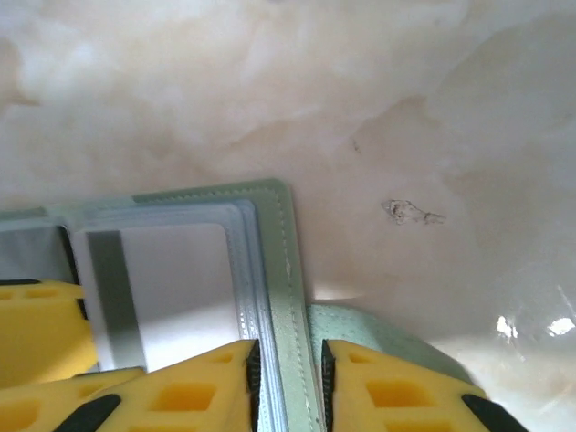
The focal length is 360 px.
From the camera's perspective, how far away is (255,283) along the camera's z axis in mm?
113

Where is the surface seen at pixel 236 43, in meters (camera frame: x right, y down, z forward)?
(-0.015, -0.050, 0.105)

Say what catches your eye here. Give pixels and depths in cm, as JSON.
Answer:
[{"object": "card holder", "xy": [272, 194], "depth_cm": 11.0}]

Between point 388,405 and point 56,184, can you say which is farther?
point 56,184

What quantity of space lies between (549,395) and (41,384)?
128mm

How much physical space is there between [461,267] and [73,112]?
140mm

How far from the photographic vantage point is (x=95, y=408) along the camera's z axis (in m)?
0.06

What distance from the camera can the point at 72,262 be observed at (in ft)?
0.46

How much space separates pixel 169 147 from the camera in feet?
0.39

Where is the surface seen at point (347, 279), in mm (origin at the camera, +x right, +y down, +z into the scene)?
(18, 19, 109)

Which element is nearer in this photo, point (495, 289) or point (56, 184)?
point (495, 289)

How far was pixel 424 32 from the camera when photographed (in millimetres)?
89

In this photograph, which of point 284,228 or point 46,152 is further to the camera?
point 46,152

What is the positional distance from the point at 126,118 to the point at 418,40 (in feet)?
0.31

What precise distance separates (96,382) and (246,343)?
3.4cm

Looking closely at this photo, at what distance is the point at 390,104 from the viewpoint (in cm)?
9.5

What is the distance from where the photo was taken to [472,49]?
0.09m

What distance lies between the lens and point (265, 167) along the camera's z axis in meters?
0.11
